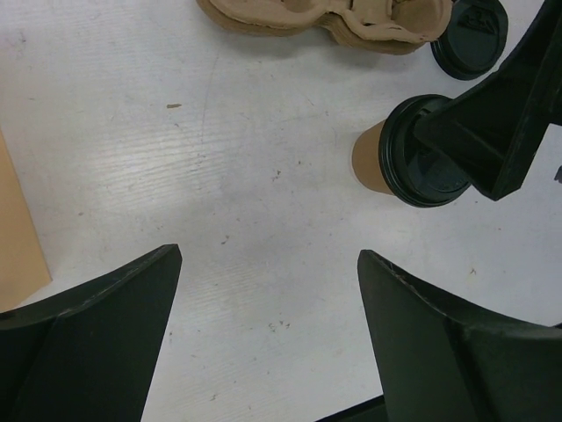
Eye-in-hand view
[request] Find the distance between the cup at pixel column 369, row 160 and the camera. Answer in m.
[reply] roughly 0.31 m
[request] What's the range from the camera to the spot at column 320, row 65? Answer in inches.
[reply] roughly 13 in
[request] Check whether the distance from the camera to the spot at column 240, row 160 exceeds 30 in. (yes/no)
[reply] no
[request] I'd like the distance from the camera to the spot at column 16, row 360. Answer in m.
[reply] roughly 0.06 m
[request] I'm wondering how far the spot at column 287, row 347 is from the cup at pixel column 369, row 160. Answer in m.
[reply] roughly 0.20 m
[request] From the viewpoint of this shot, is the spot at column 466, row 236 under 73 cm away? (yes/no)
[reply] yes
